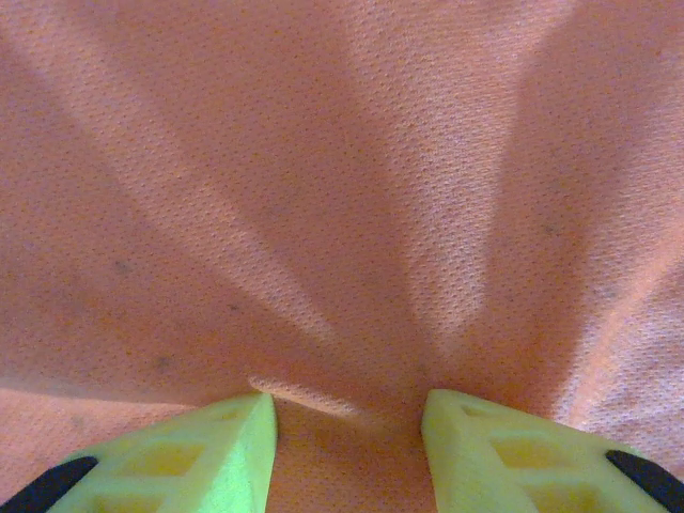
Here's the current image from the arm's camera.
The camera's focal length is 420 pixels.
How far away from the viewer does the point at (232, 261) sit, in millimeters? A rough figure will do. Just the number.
85

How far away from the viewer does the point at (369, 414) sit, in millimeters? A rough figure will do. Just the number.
90

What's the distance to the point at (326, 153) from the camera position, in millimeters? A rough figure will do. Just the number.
81

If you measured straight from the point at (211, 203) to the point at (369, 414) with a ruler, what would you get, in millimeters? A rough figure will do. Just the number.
55

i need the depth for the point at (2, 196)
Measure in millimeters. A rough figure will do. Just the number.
83

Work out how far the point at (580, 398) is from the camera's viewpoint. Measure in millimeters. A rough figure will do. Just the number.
88

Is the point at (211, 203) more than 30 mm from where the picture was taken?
yes

